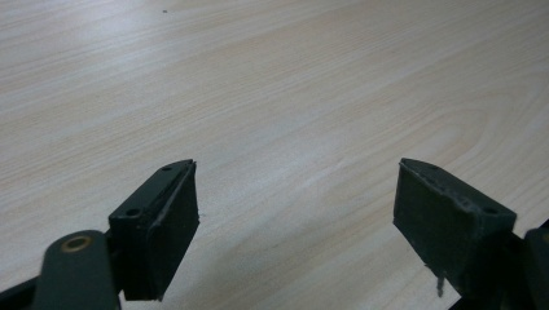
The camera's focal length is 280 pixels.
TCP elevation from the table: 32 millimeters
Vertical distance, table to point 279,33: 0 millimeters
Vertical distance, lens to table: 134 millimeters
